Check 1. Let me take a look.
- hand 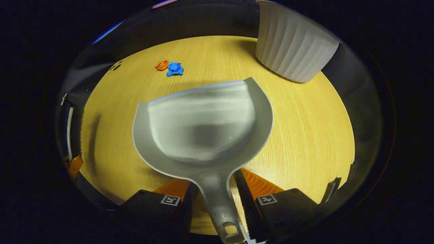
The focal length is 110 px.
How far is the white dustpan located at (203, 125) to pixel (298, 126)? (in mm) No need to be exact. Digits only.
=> 174
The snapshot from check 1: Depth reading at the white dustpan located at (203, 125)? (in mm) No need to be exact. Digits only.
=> 159
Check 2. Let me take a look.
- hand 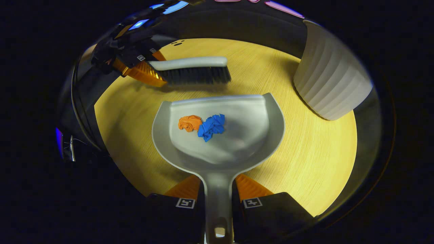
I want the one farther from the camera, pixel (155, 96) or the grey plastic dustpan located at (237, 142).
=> pixel (155, 96)
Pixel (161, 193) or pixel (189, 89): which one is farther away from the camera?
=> pixel (189, 89)
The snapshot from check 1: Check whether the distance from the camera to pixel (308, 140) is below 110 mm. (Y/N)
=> N
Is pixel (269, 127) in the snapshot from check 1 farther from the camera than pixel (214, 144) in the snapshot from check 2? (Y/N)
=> N
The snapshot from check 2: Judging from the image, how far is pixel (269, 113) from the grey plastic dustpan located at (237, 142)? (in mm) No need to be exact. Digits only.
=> 77
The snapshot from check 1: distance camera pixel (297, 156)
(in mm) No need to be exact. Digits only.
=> 146
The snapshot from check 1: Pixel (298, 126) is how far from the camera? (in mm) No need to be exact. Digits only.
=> 166
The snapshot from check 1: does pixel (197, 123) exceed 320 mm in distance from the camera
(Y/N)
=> N
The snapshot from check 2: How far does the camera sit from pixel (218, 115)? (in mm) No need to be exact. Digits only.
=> 177
